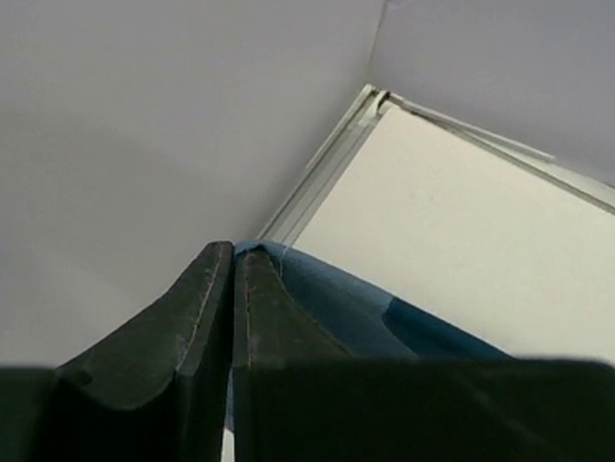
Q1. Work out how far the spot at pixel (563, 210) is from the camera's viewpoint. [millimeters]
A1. The spot at pixel (563, 210) appears at a camera distance of 655 mm.

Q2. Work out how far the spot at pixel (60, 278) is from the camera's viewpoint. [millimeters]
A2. The spot at pixel (60, 278) appears at a camera distance of 366 mm.

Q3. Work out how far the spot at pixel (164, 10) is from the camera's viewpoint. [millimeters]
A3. The spot at pixel (164, 10) appears at a camera distance of 316 mm.

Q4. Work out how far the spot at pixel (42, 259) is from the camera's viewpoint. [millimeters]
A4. The spot at pixel (42, 259) appears at a camera distance of 338 mm.

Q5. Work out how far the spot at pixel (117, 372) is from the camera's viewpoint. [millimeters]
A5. The spot at pixel (117, 372) appears at a camera distance of 76 mm.

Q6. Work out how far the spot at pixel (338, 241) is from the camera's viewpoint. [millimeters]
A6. The spot at pixel (338, 241) appears at a camera distance of 625 mm.

